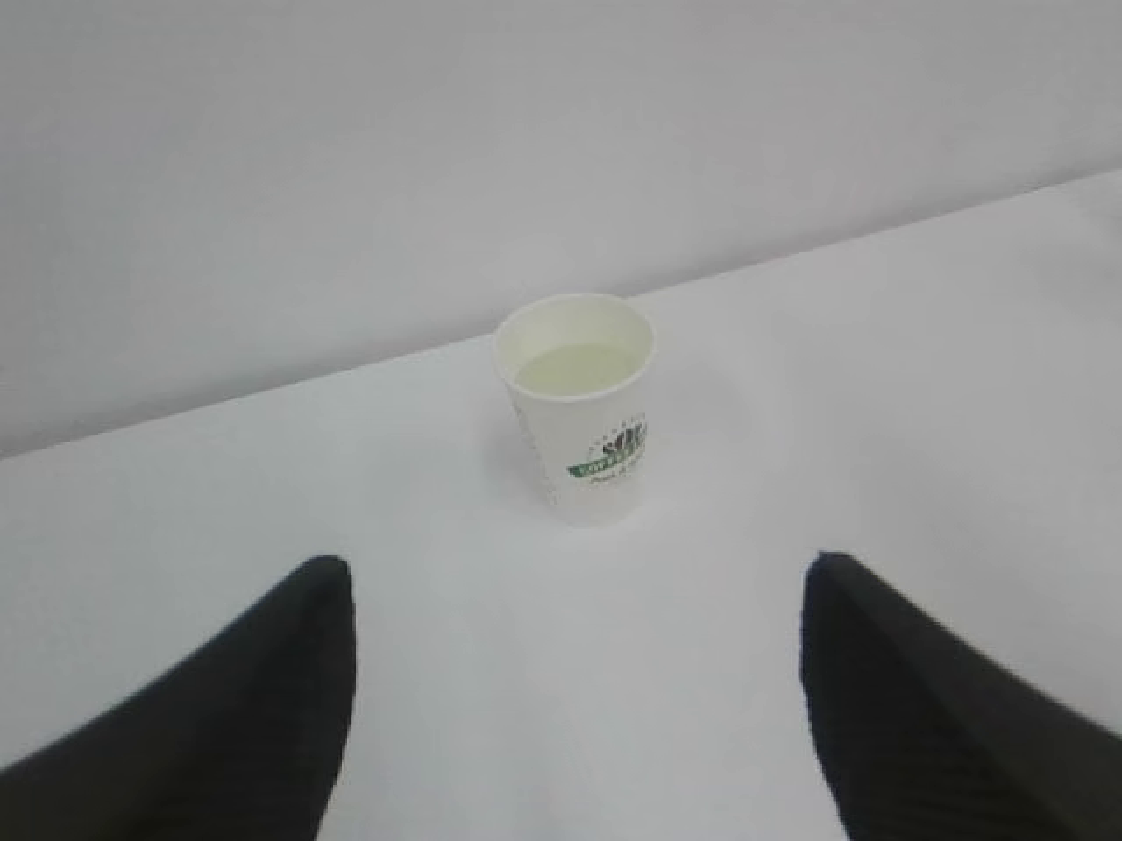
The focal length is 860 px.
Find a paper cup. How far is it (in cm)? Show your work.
Location: (574, 354)
Edge pixels: (575, 295), (575, 522)
Apparent size = 522 - 295 = 227 px
True size ≈ 12.8 cm
Depth = focal length * true size / apparent size = 860 * 12.8 / 227 = 48.5 cm
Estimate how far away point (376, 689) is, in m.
0.432
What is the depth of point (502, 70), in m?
0.541
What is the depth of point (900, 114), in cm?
64.3
